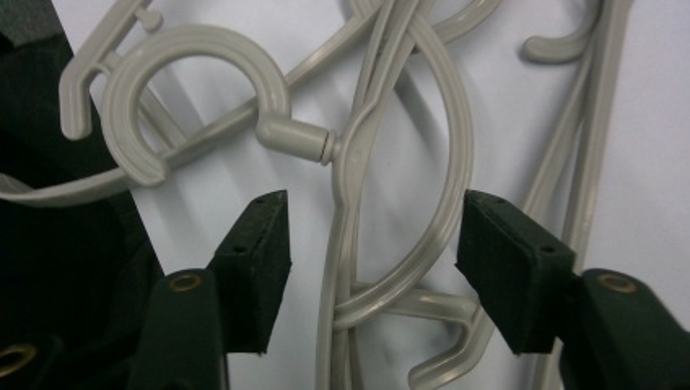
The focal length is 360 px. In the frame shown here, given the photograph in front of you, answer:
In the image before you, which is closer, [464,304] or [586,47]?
[464,304]

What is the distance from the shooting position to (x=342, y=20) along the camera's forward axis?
0.17 meters

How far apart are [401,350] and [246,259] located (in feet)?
0.34

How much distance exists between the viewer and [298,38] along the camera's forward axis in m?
0.17

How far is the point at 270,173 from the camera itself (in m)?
0.16

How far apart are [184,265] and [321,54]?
111 mm

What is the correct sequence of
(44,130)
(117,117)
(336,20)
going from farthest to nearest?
(44,130), (336,20), (117,117)

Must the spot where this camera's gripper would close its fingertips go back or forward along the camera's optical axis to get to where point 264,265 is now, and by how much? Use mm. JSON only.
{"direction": "back", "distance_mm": 37}

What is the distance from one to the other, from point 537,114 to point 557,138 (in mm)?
15

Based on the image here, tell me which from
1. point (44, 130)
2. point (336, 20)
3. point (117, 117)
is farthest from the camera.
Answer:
point (44, 130)

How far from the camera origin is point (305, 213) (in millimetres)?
156

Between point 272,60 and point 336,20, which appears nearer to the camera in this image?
point 272,60

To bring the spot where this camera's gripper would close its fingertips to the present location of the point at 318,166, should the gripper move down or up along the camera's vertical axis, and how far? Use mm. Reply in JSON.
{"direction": "up", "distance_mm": 19}

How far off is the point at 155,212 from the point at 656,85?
0.24 m

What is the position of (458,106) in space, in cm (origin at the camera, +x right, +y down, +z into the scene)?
(4.5, -3.5, 14.1)

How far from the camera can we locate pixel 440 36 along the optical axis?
149 millimetres

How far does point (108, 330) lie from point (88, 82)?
0.18m

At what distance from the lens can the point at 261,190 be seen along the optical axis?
15.7 cm

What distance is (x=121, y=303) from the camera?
250mm

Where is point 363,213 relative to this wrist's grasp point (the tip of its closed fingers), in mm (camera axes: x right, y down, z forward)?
(0, 2, 43)

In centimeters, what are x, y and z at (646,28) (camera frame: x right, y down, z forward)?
(14.4, -7.9, 16.7)

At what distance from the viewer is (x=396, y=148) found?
160 mm

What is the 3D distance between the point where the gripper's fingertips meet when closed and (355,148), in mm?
34

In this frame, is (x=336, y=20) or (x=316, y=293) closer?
(x=316, y=293)

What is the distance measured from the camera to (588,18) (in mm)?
166

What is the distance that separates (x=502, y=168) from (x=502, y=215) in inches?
3.26

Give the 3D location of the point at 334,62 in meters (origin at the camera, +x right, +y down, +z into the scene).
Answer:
(-0.005, -0.062, 0.165)
